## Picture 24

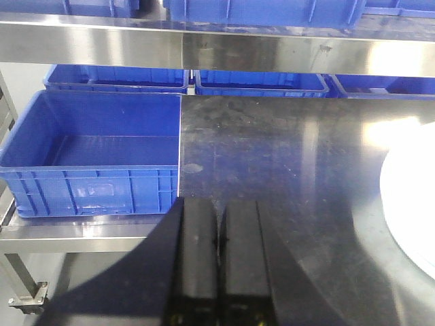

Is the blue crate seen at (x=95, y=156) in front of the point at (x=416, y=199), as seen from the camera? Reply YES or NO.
NO.
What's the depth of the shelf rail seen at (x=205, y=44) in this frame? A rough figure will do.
That's 479 mm.
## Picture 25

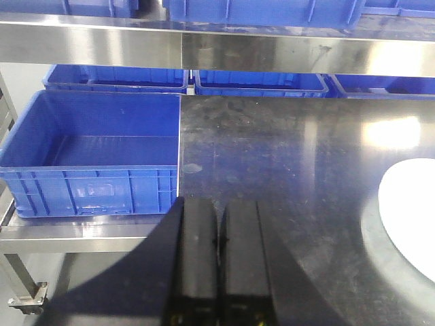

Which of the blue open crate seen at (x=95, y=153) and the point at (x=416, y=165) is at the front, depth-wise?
The point at (x=416, y=165) is the nearer one.
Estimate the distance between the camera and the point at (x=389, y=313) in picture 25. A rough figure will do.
Looks like 284 mm.
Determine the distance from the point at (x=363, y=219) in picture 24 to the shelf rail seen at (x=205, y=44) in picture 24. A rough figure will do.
I get 305 mm.
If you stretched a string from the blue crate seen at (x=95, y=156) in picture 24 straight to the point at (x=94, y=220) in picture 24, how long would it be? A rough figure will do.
About 235 mm.
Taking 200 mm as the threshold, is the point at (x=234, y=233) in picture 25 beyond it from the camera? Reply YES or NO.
NO.
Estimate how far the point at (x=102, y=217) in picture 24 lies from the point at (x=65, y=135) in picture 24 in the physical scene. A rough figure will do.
About 356 mm apart.
